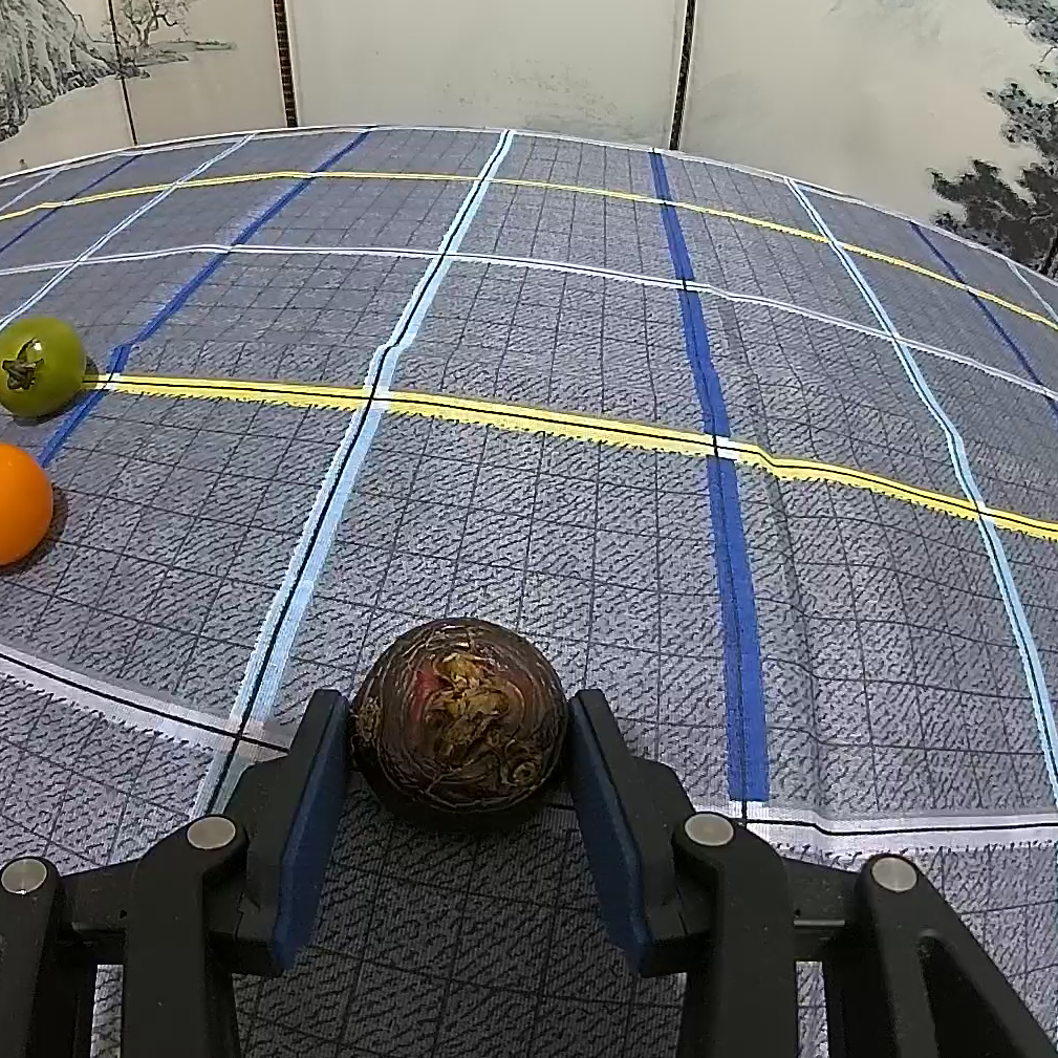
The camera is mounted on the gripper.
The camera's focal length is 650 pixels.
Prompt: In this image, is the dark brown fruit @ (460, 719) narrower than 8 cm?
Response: Yes.

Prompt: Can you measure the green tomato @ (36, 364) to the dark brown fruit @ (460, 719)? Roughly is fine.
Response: 18 cm.

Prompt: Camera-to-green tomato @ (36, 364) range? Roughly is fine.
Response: 18 cm.

